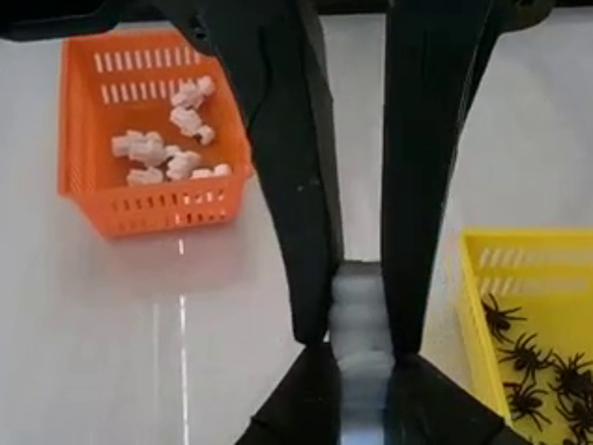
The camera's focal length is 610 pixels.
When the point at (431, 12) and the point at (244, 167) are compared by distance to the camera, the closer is the point at (431, 12).
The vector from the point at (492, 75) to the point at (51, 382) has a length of 42.0cm.
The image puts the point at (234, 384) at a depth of 33.6cm.
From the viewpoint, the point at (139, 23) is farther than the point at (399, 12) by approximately 44.1cm.
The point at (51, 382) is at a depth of 33.3cm.
